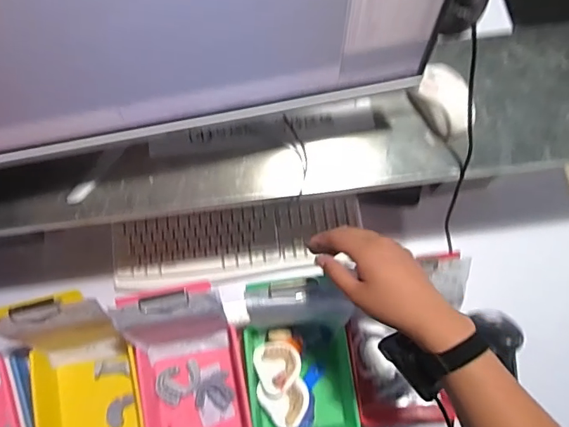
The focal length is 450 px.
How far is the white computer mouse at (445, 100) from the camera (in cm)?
57.7
